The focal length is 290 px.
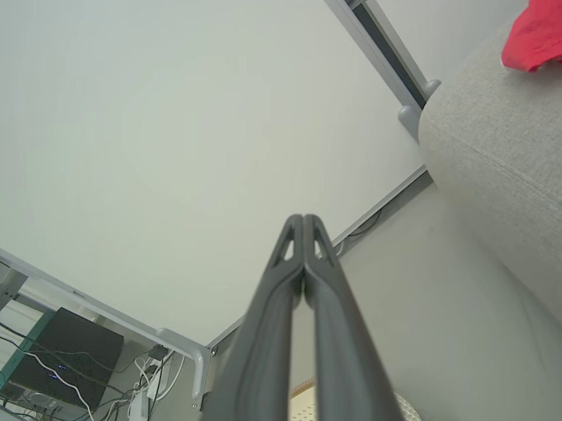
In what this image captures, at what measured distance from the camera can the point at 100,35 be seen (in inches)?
21.45

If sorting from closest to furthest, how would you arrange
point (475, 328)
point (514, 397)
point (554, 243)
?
point (554, 243) → point (514, 397) → point (475, 328)

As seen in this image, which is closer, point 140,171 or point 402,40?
point 402,40

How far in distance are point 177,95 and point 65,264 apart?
1.807 ft

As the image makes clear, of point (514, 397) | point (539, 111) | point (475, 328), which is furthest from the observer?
point (475, 328)

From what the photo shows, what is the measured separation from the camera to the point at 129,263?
0.80 m

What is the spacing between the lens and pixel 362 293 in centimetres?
71.3

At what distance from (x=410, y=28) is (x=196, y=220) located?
2.153 ft

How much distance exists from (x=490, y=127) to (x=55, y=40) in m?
0.73

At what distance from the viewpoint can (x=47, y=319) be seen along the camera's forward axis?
160.0 cm

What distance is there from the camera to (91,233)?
2.449 ft

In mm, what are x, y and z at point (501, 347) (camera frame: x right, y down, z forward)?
(354, 222, 421)

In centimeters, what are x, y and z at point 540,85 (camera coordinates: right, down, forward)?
(22.6, -11.0, 22.3)

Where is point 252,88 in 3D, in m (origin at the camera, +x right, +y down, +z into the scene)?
(-0.061, -0.257, 0.604)

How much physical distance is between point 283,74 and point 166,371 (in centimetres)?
128.8

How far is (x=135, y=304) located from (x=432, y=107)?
0.91 metres

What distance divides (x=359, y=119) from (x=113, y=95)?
1.710 feet

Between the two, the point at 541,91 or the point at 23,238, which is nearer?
the point at 541,91

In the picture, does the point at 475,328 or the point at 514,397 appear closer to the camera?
the point at 514,397

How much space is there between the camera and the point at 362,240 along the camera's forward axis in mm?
842

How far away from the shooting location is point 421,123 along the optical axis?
398 mm

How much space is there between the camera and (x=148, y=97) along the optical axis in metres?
0.60

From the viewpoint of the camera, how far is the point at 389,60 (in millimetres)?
596
